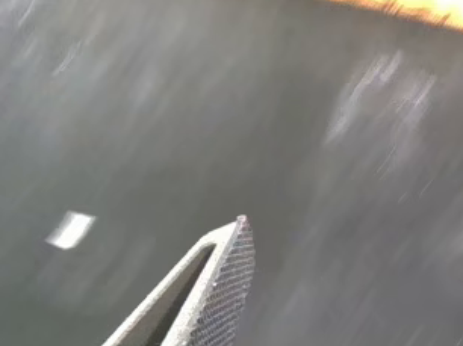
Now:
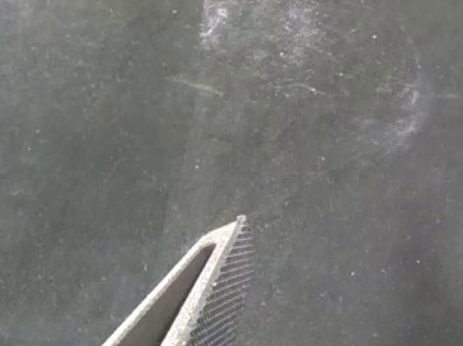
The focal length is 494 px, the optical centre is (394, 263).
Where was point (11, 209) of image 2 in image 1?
[174, 240]
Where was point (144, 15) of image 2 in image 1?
[291, 110]
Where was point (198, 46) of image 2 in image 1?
[328, 143]
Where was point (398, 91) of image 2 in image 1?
out of view
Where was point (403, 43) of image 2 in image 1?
out of view
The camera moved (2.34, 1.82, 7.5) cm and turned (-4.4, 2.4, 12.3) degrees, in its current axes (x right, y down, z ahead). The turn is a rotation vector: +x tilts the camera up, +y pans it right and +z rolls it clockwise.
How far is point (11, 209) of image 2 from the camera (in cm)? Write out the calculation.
Same point in image 1: (174, 240)
Lens distortion: too large to triangulate
Depth ≈ 22.1 cm
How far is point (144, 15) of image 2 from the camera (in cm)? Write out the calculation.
Same point in image 1: (291, 110)
Lens distortion: small
Without the rotation = (291, 110) rotated by (4.4, -2.4, -12.3) degrees = (231, 95)
Shift in x = 231 − 144 = 87 px
Pixels from centre = 231 − 394 = -163 px
Depth = (focal length × move right − pixels from centre × move ahead) / shift = (494 × 2.34 − (-163) × 7.5) / 87 = (1155.96 − (-1222.5)) / 87 = 2378.46 / 87 = 27.3 cm
